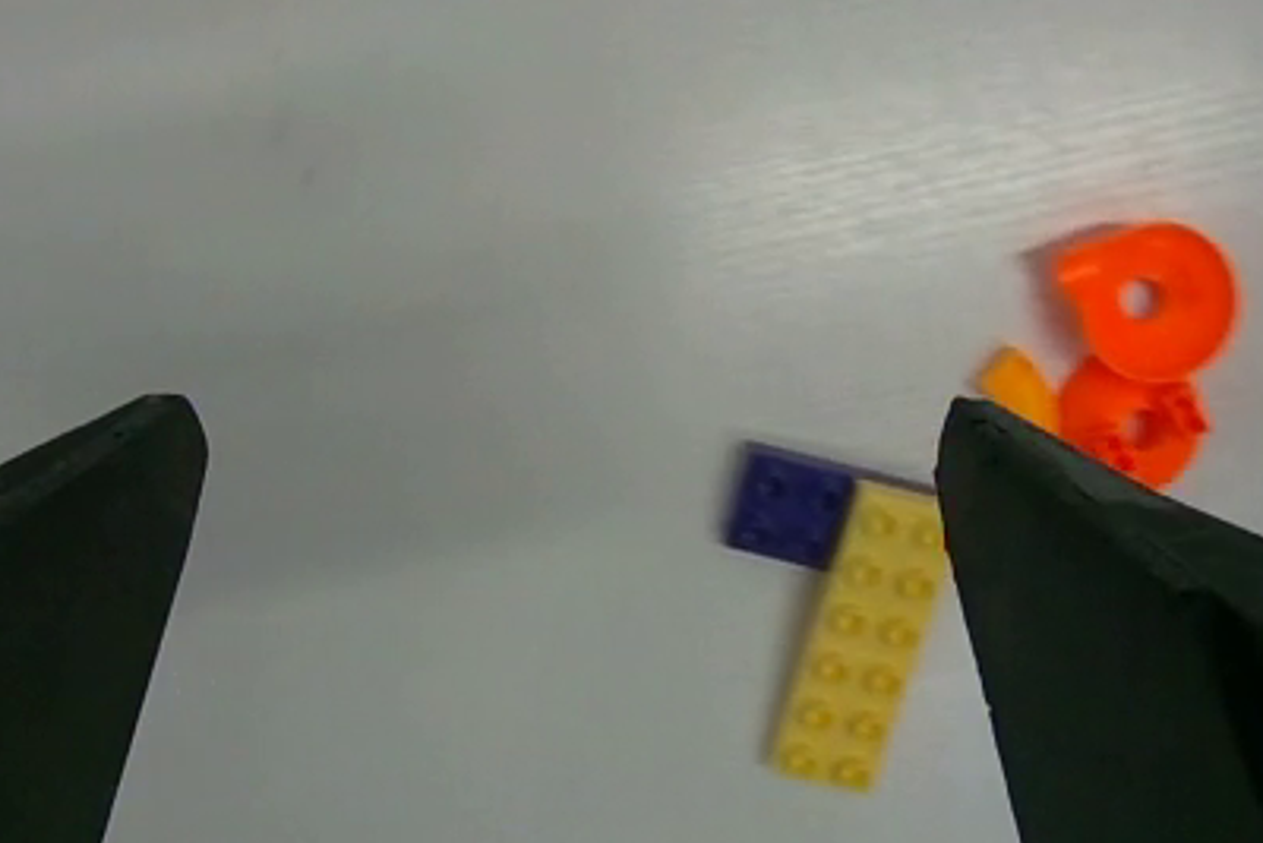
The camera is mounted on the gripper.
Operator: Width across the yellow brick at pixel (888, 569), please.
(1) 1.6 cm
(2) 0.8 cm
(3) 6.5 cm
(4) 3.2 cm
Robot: 4
